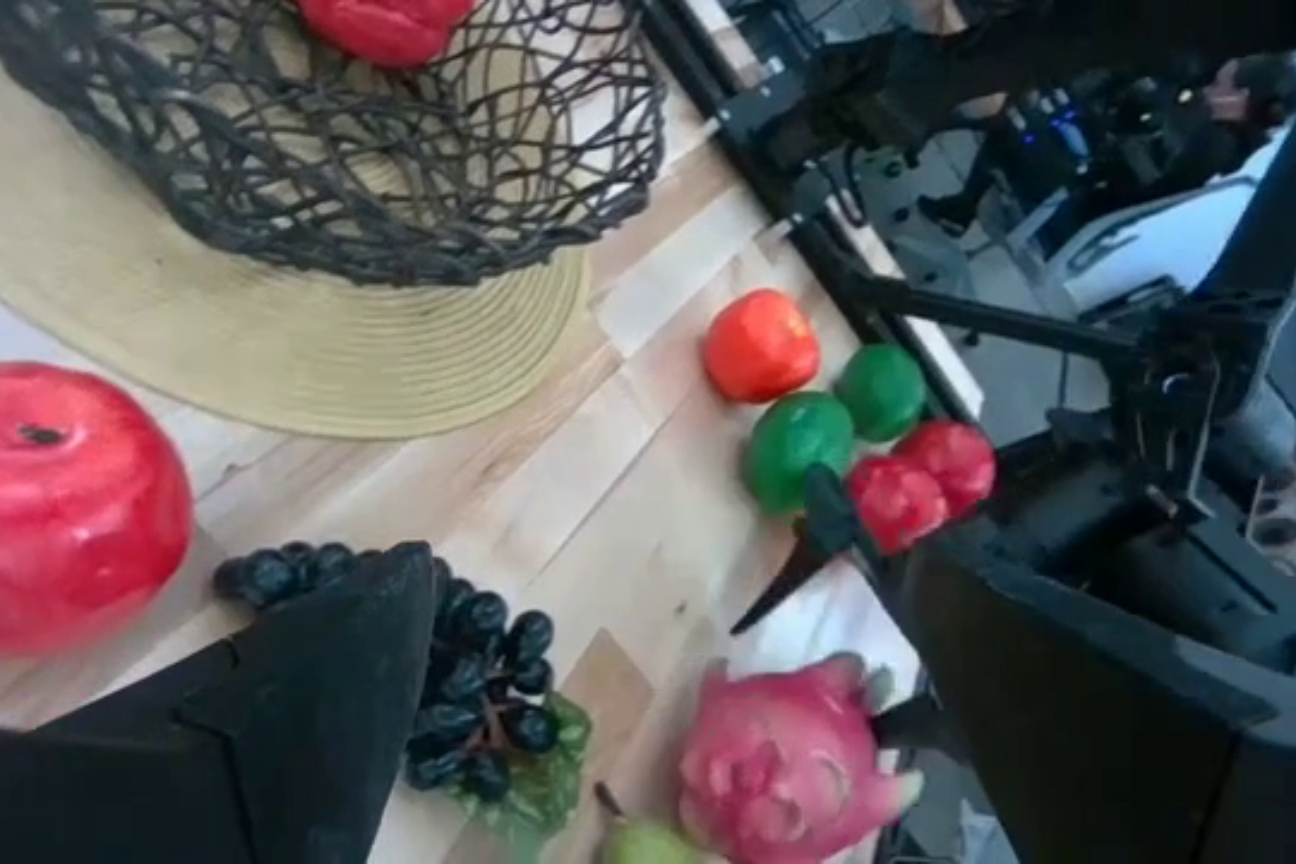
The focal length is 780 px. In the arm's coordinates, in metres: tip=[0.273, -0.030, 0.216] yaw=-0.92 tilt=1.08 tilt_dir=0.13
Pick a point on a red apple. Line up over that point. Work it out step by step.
Red apple: pixel (13, 512)
Going straight down, the gripper lands at: (167, 754)
Gap right in the image: about -0.068 m
Gap up in the image: about 0.042 m
Image right, in the arm's axes = (cos(yaw), sin(yaw)) = (cos(-0.92), sin(-0.92)) = (0.606, -0.796)
Image up, in the arm's axes = (-sin(yaw), cos(yaw)) = (0.796, 0.606)
Move = gap right * image right + gap up * image up = -0.068 * (0.606, -0.796) + 0.042 * (0.796, 0.606) = (-0.008, 0.080) m
New position = tip + move = (0.273, -0.030) + (-0.008, 0.080) = (0.265, 0.050) m
Length of the move = sqrt((-0.008)^2 + 0.080^2) = 0.080 m
Already lined up (within 0.02 m)? 0.080 >= 0.02, so no
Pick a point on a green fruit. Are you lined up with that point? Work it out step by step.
Green fruit: pixel (802, 430)
Going straight down, the gripper lands at: (167, 754)
Gap right in the image: about 0.304 m
Gap up in the image: about 0.214 m
Image right, in the arm's axes = (cos(yaw), sin(yaw)) = (cos(-0.92), sin(-0.92)) = (0.606, -0.796)
Image up, in the arm's axes = (-sin(yaw), cos(yaw)) = (0.796, 0.606)
Move = gap right * image right + gap up * image up = 0.304 * (0.606, -0.796) + 0.214 * (0.796, 0.606) = (0.355, -0.112) m
New position = tip + move = (0.273, -0.030) + (0.355, -0.112) = (0.628, -0.142) m
Length of the move = sqrt(0.355^2 + (-0.112)^2) = 0.372 m
Lined up (within 0.02 m)? 0.372 >= 0.02, so no
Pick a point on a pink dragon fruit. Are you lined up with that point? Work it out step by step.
Pink dragon fruit: pixel (788, 795)
Going straight down, the gripper lands at: (167, 754)
Gap right in the image: about 0.223 m
Gap up in the image: about -0.005 m
Image right, in the arm's axes = (cos(yaw), sin(yaw)) = (cos(-0.92), sin(-0.92)) = (0.606, -0.796)
Image up, in the arm's axes = (-sin(yaw), cos(yaw)) = (0.796, 0.606)
Move = gap right * image right + gap up * image up = 0.223 * (0.606, -0.796) + (-0.005) * (0.796, 0.606) = (0.131, -0.181) m
New position = tip + move = (0.273, -0.030) + (0.131, -0.181) = (0.404, -0.211) m
Length of the move = sqrt(0.131^2 + (-0.181)^2) = 0.223 m
Lined up (within 0.02 m)? 0.223 >= 0.02, so no
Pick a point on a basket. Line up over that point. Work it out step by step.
Basket: pixel (531, 106)
Going straight down, the gripper lands at: (167, 754)
Gap right in the image: about 0.093 m
Gap up in the image: about 0.359 m
Image right, in the arm's axes = (cos(yaw), sin(yaw)) = (cos(-0.92), sin(-0.92)) = (0.606, -0.796)
Image up, in the arm's axes = (-sin(yaw), cos(yaw)) = (0.796, 0.606)
Move = gap right * image right + gap up * image up = 0.093 * (0.606, -0.796) + 0.359 * (0.796, 0.606) = (0.342, 0.144) m
New position = tip + move = (0.273, -0.030) + (0.342, 0.144) = (0.615, 0.114) m
Length of the move = sqrt(0.342^2 + 0.144^2) = 0.371 m
Already lined up (within 0.02 m)? 0.371 >= 0.02, so no
